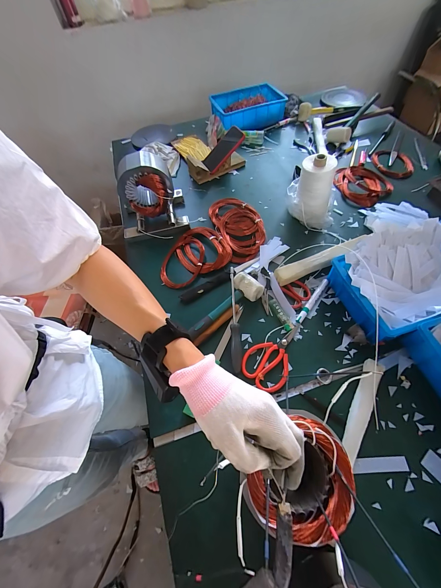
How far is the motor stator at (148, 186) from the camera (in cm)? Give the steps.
Opposite edges: (144, 150), (144, 218)
True span ~ 19.3 cm
Apparent span = 218 - 150 = 68 px
Focal length ~ 230 px
Distance from the camera = focal length * true span / apparent span = 230 * 19.3 / 68 = 65.3 cm
